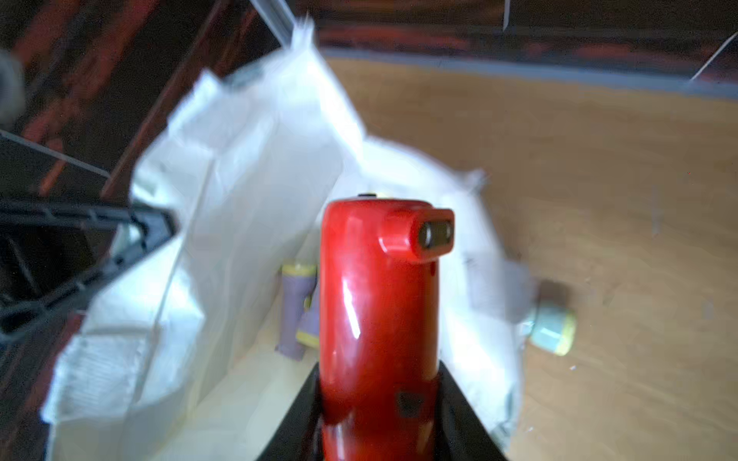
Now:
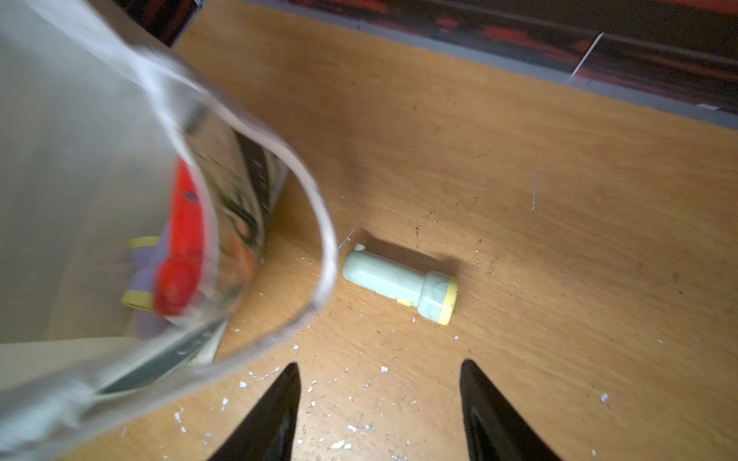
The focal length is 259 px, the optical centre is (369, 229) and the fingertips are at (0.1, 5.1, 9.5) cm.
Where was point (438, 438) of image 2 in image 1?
out of view
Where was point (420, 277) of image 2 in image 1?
[533, 308]
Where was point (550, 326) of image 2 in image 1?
[687, 362]
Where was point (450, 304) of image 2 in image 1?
[568, 335]
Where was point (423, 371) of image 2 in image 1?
[537, 399]
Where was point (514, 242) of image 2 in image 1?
[635, 269]
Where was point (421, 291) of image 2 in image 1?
[535, 321]
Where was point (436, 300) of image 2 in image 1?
[553, 331]
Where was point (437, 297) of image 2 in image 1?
[554, 328]
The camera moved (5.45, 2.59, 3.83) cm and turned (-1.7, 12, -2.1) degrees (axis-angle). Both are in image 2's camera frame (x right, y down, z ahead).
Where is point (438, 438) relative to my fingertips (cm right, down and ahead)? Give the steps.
In image 1: out of view, so can't triangulate
Depth by eye ≈ 25.1 cm
Right of the camera ≈ 6.7 cm
Down from the camera ≈ 19.0 cm
From the fingertips = (right, down, depth) - fingertips = (6.7, 19.0, 25.1) - (0.1, 5.1, 9.5) = (6.6, 13.9, 15.6) cm
Between the fingers? no
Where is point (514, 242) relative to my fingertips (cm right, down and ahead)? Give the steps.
In image 1: (635, 269)
Lens distortion: small
Corrected for the turn = (635, 269) rotated by (1.7, -12, 2.1) degrees = (540, 263)
Parallax in x = 540 - 514 = 26 px
Pixels from centre = 540 - 369 = 171 px
Depth = (focal length × move right - pixels from centre × move ahead) / parallax = (259 × 5.45 - 171 × 3.83) / 26 = (1411.55 - 654.93) / 26 = 756.62 / 26 = 29.1 cm
Right of the camera ≈ 16.4 cm
Down from the camera ≈ 1.3 cm
From the fingertips = (right, down, depth) - fingertips = (16.4, 1.3, 29.1) - (0.1, 5.1, 9.5) = (16.3, -3.8, 19.6) cm
Between the fingers? no
